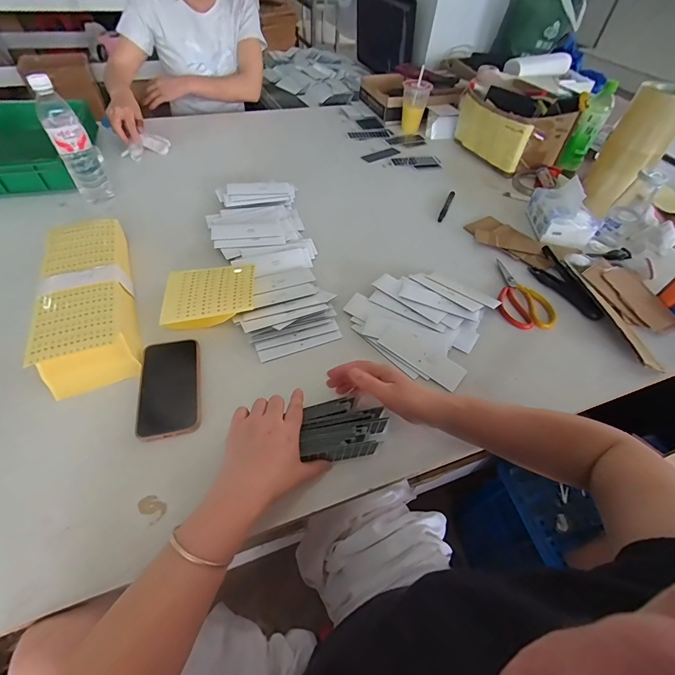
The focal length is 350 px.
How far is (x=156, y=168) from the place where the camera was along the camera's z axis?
91.6 cm

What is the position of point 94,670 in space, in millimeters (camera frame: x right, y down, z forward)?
(-178, 244, 260)

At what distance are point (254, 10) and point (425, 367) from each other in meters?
1.241

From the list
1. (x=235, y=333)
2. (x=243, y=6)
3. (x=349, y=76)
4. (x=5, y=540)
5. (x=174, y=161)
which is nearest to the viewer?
(x=5, y=540)

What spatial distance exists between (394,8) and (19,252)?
1.419m

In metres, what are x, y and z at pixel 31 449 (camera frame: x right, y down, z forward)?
(-0.374, 0.137, 0.433)

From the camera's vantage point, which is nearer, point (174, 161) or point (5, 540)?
point (5, 540)

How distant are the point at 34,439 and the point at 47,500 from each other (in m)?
0.090

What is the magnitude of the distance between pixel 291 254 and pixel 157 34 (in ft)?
2.940

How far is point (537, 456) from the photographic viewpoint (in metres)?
0.407

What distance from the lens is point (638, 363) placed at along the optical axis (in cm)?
57.3

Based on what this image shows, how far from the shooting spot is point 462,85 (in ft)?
3.641

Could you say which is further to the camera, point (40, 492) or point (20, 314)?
point (20, 314)

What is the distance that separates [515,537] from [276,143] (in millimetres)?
1264

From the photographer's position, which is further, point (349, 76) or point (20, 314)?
point (349, 76)

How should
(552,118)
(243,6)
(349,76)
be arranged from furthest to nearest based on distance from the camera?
1. (349,76)
2. (243,6)
3. (552,118)

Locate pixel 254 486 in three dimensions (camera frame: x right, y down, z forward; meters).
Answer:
(-0.082, 0.147, 0.349)

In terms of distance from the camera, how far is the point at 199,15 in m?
1.005

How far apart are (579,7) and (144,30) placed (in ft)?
4.384

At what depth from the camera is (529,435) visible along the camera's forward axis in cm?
40.3

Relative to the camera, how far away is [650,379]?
0.567 m

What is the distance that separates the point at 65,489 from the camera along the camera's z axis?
1.329 ft

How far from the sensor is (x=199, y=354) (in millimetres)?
530
